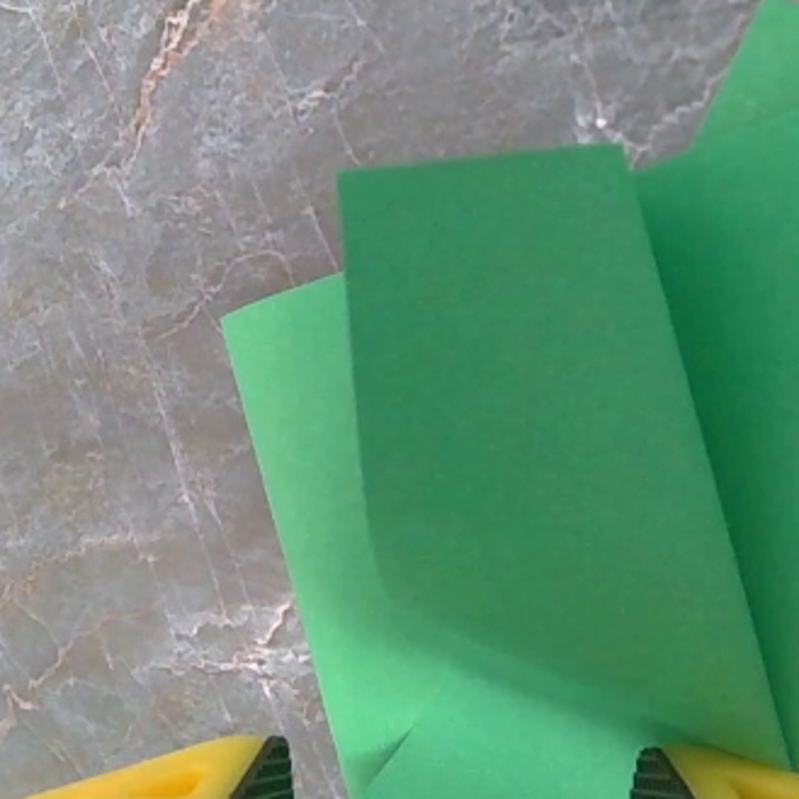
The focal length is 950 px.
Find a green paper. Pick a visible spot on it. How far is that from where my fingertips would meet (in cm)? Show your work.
Where the fingertips would meet: pixel (470, 779), depth ≈ 9.3 cm
Green paper: pixel (540, 491), depth ≈ 8.4 cm
Ahead = object depth - fingertip depth = 8.4 - 9.3 = -0.9 cm
Right of the fingertips ≈ 0.6 cm
Down from the fingertips ≈ -2.9 cm
Total distance = √(ahead² + right² + down²) = √((-0.9)² + 0.6² + (-2.9)²) = 3.1 cm
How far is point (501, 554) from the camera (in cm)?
8.8
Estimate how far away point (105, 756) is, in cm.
16.7
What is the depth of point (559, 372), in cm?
7.9
